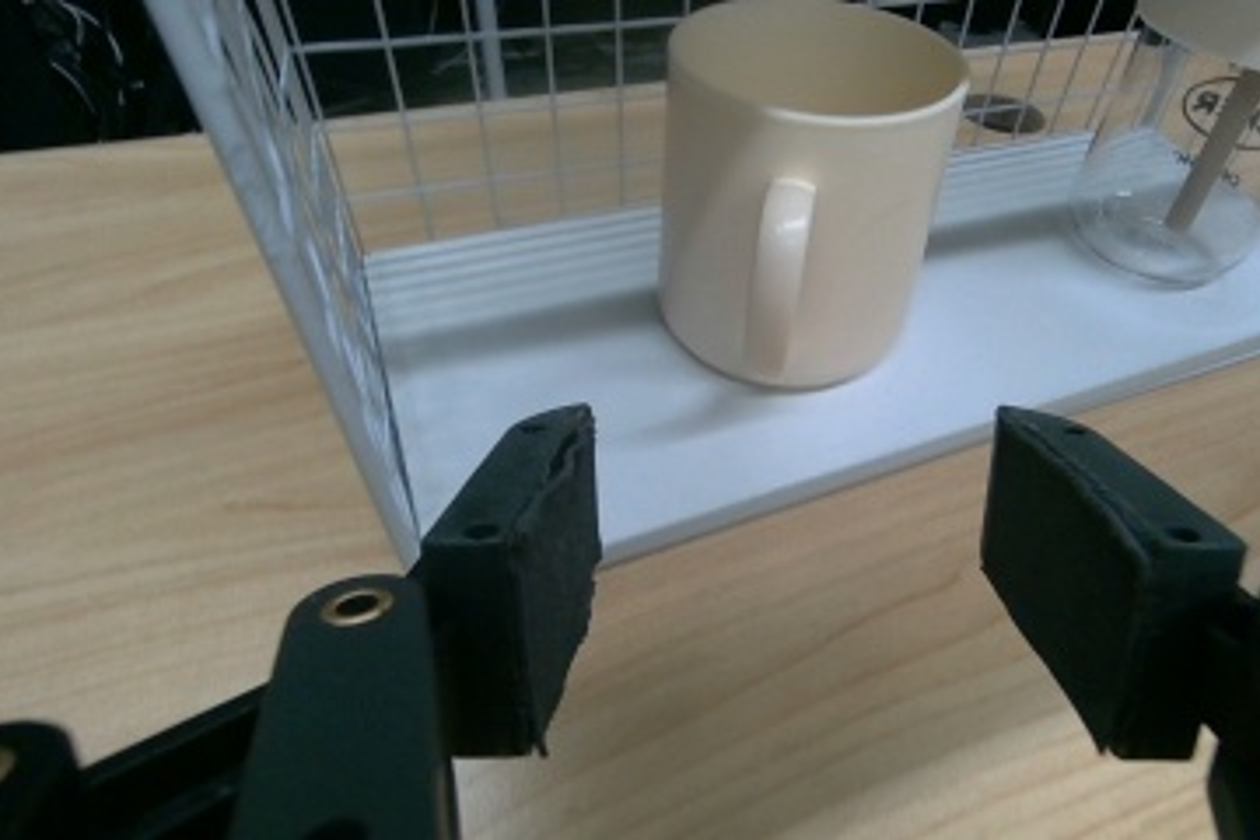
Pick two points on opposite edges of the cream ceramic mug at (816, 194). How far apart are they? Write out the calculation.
Real size ≈ 7.5 cm
Edge pixels: (666, 187), (936, 200)
Apparent size = √((936 − 666)² + (200 − 187)²) = 270 px
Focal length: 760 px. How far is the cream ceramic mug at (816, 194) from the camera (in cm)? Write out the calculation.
Depth = focal length × real size ÷ apparent size = 760 × 7.5 ÷ 270 = 21.1 cm
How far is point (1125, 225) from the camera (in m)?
0.285
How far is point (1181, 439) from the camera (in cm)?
26.4
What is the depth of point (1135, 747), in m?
0.075
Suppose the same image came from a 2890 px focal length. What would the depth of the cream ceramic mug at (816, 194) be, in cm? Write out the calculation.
Depth = focal length × real size ÷ apparent size = 2890 × 7.5 ÷ 270 = 80.3 cm
